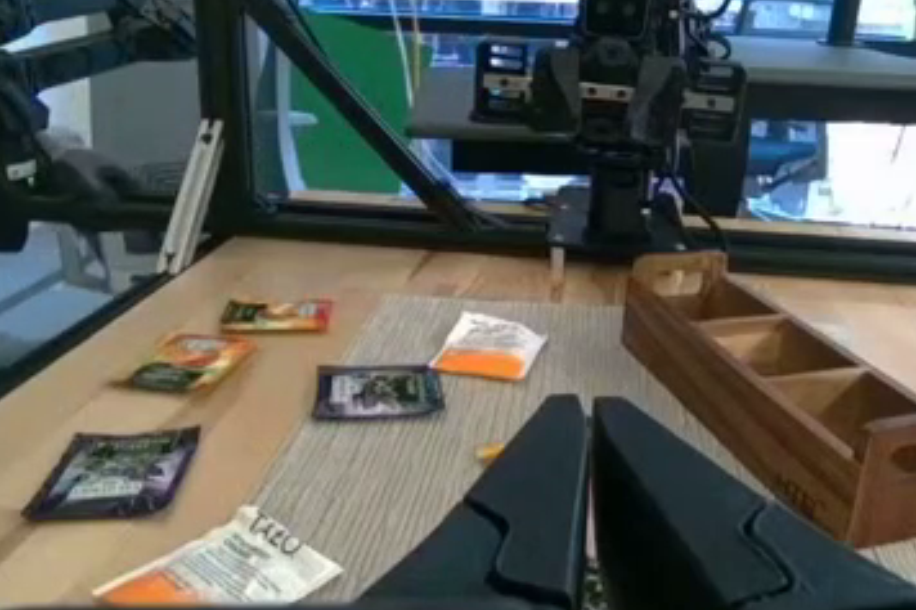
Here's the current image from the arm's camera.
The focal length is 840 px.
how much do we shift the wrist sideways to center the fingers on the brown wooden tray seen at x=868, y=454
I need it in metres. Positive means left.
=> -0.142
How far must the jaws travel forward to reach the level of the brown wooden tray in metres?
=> 0.220
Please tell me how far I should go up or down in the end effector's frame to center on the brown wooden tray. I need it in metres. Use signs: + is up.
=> -0.140
